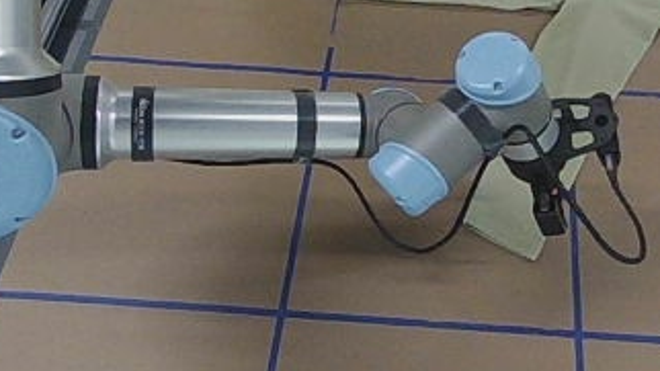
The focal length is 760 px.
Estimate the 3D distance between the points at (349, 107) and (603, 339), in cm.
47.8
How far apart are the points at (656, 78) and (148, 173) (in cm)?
82.3
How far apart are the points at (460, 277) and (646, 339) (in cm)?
26.0
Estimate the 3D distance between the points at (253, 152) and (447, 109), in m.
0.22
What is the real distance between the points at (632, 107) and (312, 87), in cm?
52.0
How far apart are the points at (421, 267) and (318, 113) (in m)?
0.35
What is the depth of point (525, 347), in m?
1.00
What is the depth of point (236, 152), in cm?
79.1
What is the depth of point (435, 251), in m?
1.07
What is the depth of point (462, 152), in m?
0.71
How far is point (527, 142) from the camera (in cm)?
77.4
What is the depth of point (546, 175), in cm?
84.2
